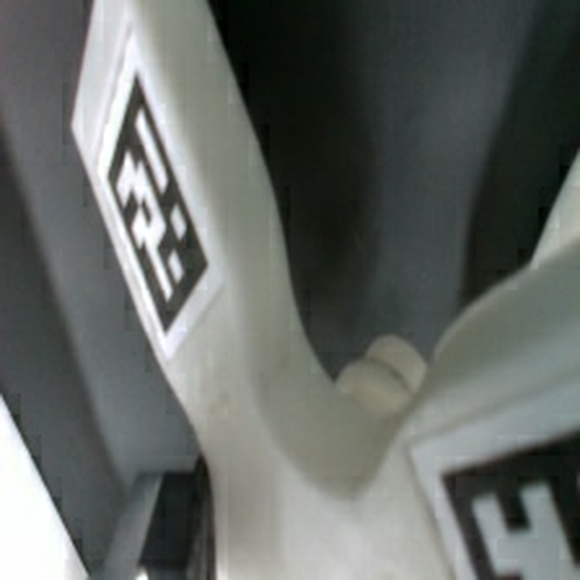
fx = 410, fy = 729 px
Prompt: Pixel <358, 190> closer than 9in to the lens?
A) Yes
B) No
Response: A)

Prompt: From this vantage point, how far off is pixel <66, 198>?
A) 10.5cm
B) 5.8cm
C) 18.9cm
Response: A)

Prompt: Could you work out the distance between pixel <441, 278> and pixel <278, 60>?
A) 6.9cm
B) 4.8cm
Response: B)

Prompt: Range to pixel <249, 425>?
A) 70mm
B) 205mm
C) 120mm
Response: A)

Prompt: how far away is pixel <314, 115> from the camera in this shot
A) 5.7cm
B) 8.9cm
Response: B)

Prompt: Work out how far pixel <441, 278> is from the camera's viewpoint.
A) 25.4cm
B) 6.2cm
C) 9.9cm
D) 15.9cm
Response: C)

